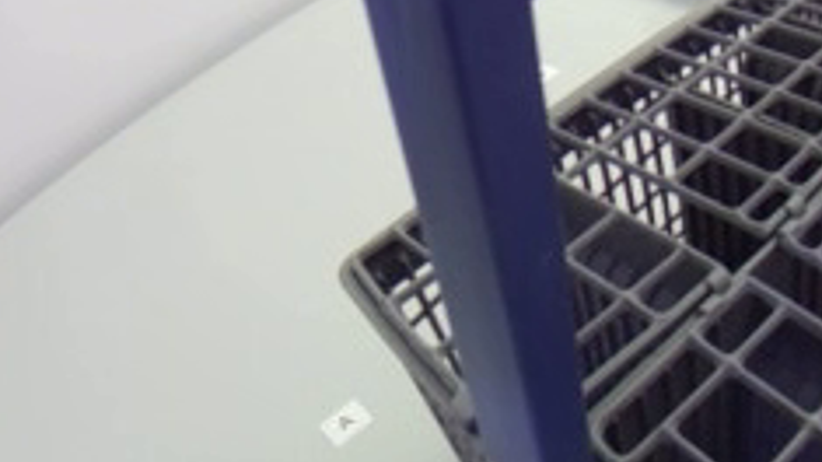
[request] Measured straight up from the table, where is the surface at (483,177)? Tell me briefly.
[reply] Measured up from the table, the surface at (483,177) is at 18 cm.
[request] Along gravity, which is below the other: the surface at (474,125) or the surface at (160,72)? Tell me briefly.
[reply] Of the surface at (474,125) and the surface at (160,72), the surface at (160,72) is lower.
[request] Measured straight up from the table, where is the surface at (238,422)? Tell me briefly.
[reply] Measured up from the table, the surface at (238,422) is at 0 cm.
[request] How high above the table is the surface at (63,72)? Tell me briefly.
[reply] Measured up from the table, the surface at (63,72) is at 6 cm.
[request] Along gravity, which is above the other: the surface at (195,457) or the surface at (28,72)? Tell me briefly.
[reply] The one that's higher is the surface at (28,72).
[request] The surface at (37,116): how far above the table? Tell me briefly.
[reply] Relative to the table, the height of the surface at (37,116) is 5 cm.
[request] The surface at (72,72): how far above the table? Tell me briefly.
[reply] The surface at (72,72) is 6 cm above the table.
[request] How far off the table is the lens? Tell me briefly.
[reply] The lens's height over the table is 24 cm.
